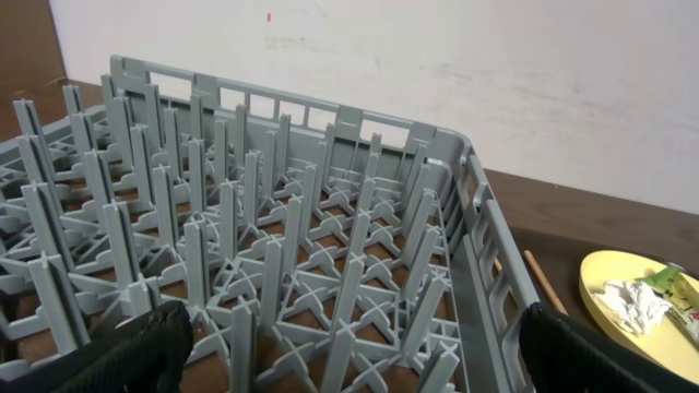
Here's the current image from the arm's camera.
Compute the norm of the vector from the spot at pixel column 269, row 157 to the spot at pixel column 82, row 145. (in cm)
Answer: Roughly 18.2 cm in a straight line.
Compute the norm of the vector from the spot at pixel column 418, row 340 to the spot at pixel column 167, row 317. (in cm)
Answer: Roughly 19.8 cm in a straight line.
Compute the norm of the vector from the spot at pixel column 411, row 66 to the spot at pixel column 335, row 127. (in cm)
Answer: Roughly 18.2 cm in a straight line.
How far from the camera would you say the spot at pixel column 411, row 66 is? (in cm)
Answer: Somewhere near 54.4 cm.
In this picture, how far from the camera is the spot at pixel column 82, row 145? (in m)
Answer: Somewhere near 0.347 m.
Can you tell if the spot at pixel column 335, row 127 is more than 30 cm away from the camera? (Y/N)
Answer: Y
